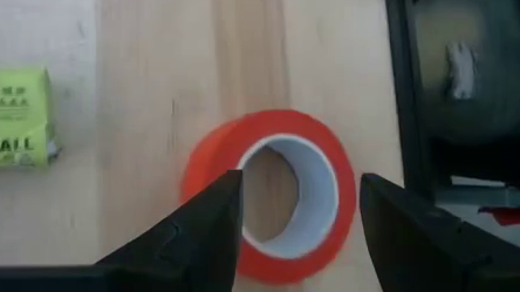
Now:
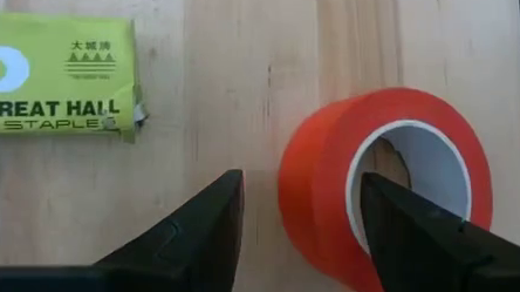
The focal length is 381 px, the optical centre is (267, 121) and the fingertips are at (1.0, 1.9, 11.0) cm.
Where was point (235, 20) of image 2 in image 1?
[143, 61]
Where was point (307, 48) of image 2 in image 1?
[207, 84]
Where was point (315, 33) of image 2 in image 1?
[214, 70]
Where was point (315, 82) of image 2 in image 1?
[214, 111]
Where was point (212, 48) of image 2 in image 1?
[121, 87]
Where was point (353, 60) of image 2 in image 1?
[246, 90]
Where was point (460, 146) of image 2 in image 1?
[327, 159]
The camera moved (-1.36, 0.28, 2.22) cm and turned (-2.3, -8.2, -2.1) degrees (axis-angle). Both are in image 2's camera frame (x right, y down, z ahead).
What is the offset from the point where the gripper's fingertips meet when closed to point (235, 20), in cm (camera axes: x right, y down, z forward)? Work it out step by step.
Match in image 1: (143, 61)
Lens distortion: small
Without the rotation = (143, 61) rotated by (2.3, 8.2, 2.1) degrees = (203, 44)
Disparity in x = 203 − 235 = -32 px
Pixels from centre = 203 − 267 = -64 px
Depth = (focal length × move right − pixels from centre × move ahead) ÷ disparity = (381 × (-1.36) − (-64) × 2.22) ÷ (-32) = (-518.16 − (-142.08)) ÷ (-32) = -376.08 ÷ (-32) = 11.8 cm
Right of the camera = (x − centre x) × depth ÷ focal length = (235 − 267) × 11.8 ÷ 381 = -1.0 cm
Down from the camera = (y − centre y) × depth ÷ focal length = (20 − 121) × 11.8 ÷ 381 = -3.1 cm
Offset = (right, down, depth) − fingertips = (-1.0, -3.1, 11.8) − (1.0, 1.9, 11.0) = (-2.0, -5.0, 0.8) cm
Between the fingers? no
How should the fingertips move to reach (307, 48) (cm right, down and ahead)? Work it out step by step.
Match in image 1: (207, 84)
Lens distortion: small
Without the rotation = (207, 84) rotated by (2.3, 8.2, 2.1) degrees = (264, 68)
Disparity in x = 264 − 307 = -43 px
Pixels from centre = 264 − 267 = -3 px
Depth = (focal length × move right − pixels from centre × move ahead) ÷ disparity = (381 × (-1.36) − (-3) × 2.22) ÷ (-43) = (-518.16 − (-6.66)) ÷ (-43) = -511.5 ÷ (-43) = 11.9 cm
Right of the camera = (x − centre x) × depth ÷ focal length = (307 − 267) × 11.9 ÷ 381 = 1.2 cm
Down from the camera = (y − centre y) × depth ÷ focal length = (48 − 121) × 11.9 ÷ 381 = -2.3 cm
Offset = (right, down, depth) − fingertips = (1.2, -2.3, 11.9) − (1.0, 1.9, 11.0) = (0.2, -4.2, 0.9) cm
Between the fingers? no
